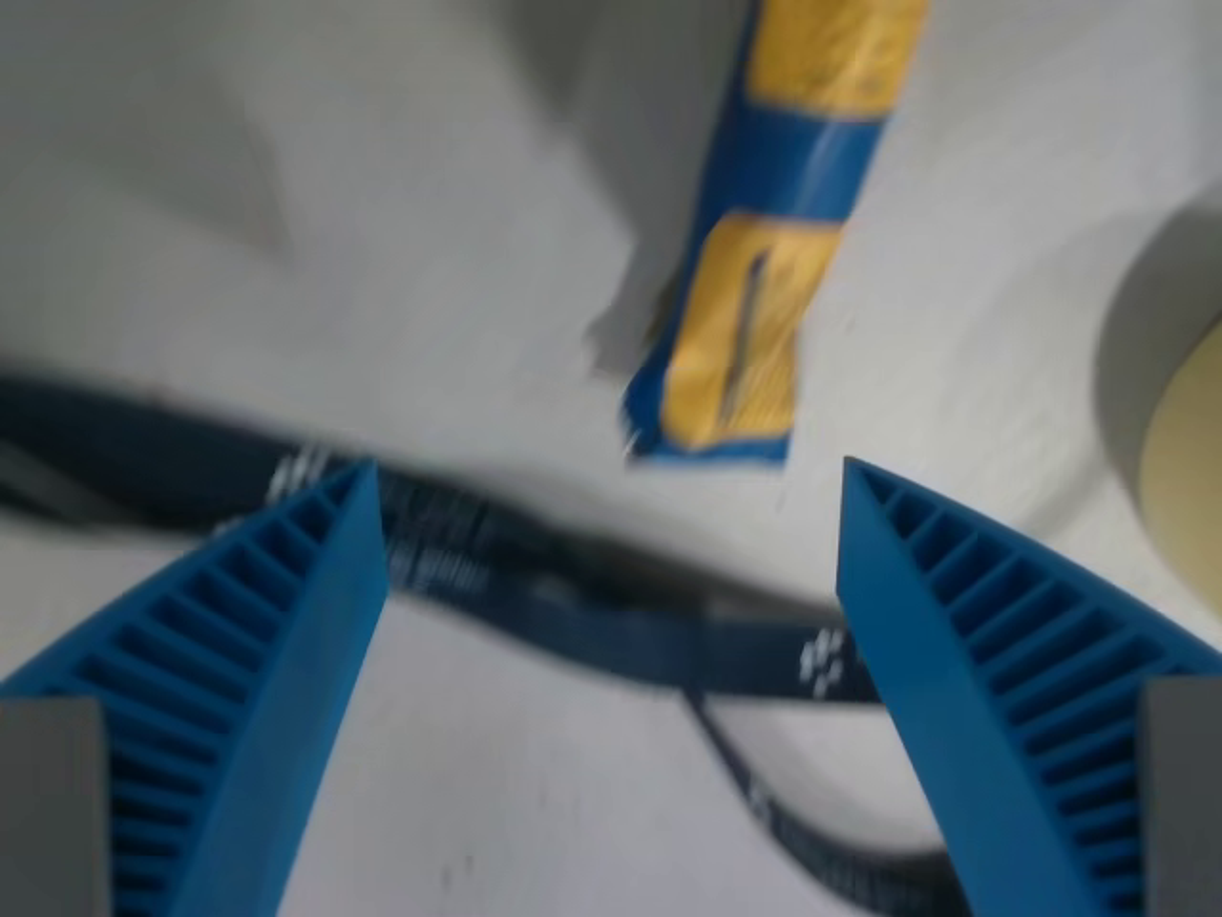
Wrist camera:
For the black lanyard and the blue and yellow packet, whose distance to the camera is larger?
The black lanyard
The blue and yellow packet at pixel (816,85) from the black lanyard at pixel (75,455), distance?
0.185 m
